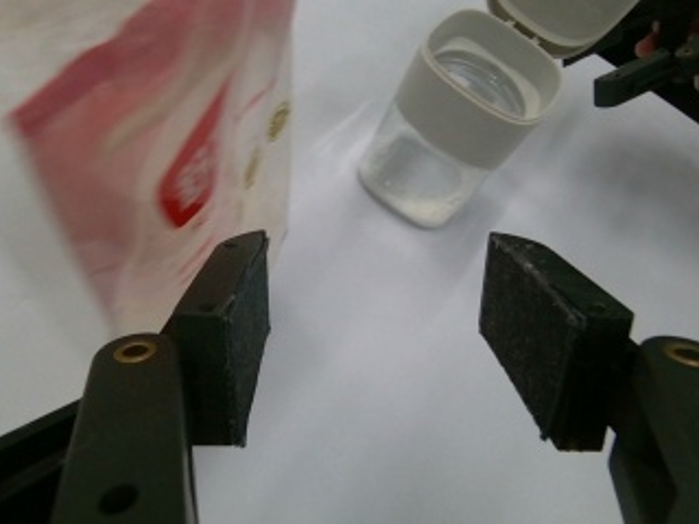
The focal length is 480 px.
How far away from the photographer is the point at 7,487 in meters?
0.059

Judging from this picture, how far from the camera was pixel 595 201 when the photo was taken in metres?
0.381

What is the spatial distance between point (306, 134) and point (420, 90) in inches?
4.17

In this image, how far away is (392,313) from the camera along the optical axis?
0.917 feet

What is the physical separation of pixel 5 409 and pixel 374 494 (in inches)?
6.75

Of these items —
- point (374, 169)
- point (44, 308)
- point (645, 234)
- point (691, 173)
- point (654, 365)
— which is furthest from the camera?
point (691, 173)

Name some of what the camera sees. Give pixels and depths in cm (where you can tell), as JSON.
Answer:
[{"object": "jar", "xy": [457, 121], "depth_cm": 23.9}, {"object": "pouch", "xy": [182, 164]}]

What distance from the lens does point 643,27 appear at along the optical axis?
1.107 feet

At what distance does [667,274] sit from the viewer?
368 mm

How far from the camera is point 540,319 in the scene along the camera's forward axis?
83 mm

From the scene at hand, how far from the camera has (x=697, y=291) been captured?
37.0 cm

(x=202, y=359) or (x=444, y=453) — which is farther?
(x=444, y=453)

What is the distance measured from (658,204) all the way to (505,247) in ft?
1.262

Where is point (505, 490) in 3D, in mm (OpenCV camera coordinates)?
(82, 120, 251)

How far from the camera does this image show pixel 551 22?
0.885 ft

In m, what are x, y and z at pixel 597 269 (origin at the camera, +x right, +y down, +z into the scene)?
(0.178, 0.006, 0.347)

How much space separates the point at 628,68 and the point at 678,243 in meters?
0.172

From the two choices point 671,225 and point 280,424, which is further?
point 671,225
